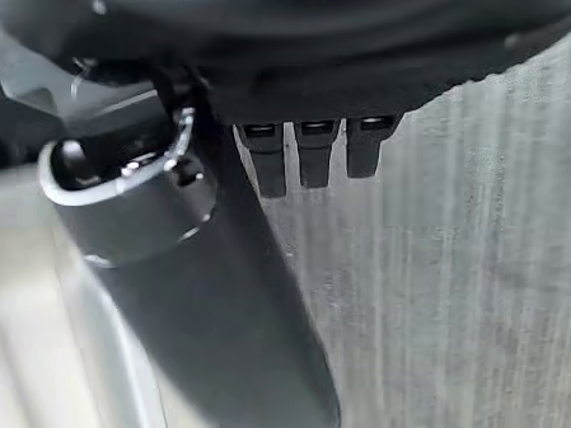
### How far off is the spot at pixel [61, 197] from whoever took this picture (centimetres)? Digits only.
6.0

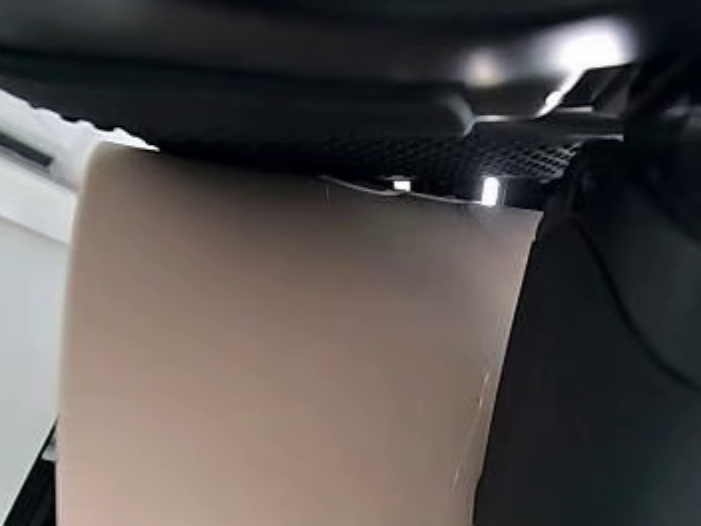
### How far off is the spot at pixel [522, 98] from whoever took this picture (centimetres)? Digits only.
6.3

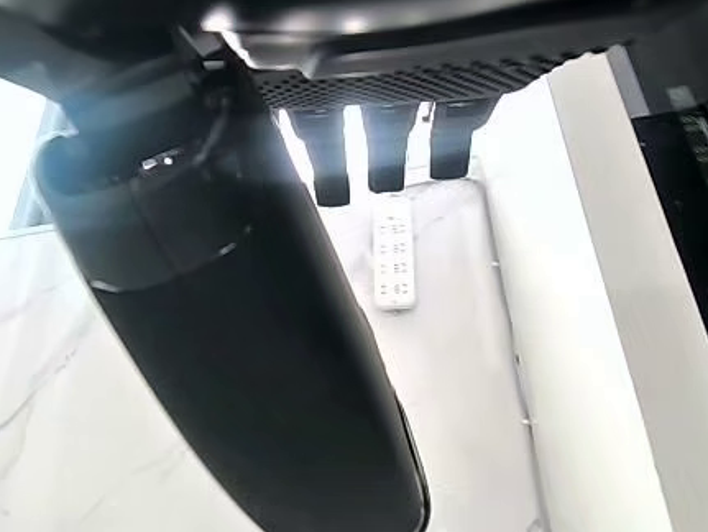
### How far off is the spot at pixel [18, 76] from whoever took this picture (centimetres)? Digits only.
5.0

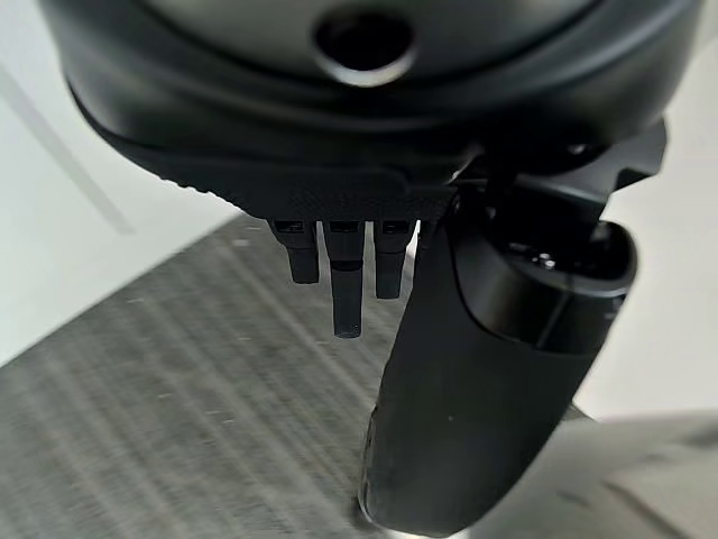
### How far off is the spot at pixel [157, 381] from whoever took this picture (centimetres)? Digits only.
49.7

